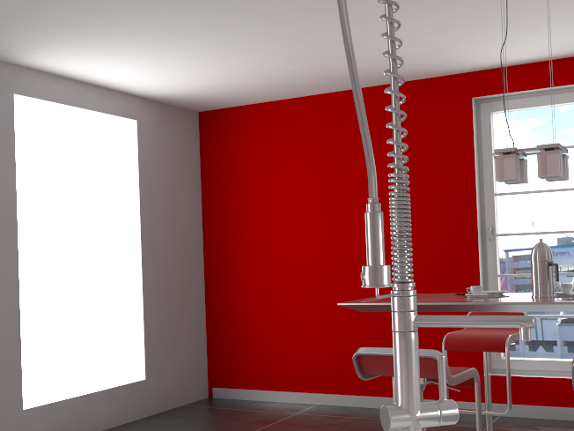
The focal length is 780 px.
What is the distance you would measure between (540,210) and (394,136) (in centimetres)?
489

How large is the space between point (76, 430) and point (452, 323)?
4.84 meters

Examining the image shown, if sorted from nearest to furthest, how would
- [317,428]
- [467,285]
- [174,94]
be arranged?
1. [317,428]
2. [467,285]
3. [174,94]

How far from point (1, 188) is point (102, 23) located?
1371 millimetres

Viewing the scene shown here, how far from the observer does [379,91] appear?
635cm

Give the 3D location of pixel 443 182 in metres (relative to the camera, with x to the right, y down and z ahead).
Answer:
(1.21, -0.26, 6.08)

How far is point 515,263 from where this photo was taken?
19.5ft

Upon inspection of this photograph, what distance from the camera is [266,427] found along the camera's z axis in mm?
5703

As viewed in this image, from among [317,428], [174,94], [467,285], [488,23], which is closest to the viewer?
[488,23]

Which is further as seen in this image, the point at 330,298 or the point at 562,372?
the point at 330,298

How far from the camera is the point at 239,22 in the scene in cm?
453

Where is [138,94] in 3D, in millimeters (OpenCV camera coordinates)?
(-1202, -976, 6334)

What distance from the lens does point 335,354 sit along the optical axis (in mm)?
6455

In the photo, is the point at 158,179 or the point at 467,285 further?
the point at 158,179

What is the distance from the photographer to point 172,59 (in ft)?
17.3

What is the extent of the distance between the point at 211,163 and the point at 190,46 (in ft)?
7.18

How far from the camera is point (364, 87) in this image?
21.0 ft

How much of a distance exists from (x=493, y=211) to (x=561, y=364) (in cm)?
123

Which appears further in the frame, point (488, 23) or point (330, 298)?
point (330, 298)

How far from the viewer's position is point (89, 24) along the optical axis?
4434 mm

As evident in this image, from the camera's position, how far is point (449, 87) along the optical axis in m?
6.08

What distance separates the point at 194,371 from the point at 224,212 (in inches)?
56.4

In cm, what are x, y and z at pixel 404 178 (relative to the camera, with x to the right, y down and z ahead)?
(19, -6, 129)
